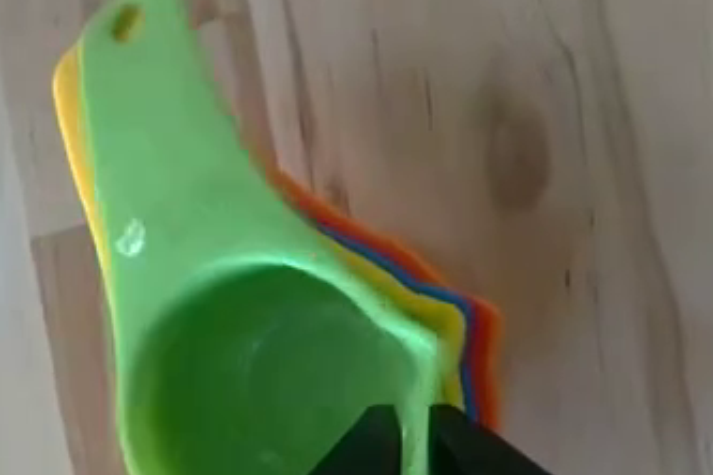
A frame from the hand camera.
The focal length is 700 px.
How far left/right must the TCP travel to sit in line with the green measuring cup in centimetres?
Answer:
Left: 3.1 centimeters.
Is the green measuring cup still farther away than 2 centimeters along the line the tool tip is pointing?
Answer:
Yes.
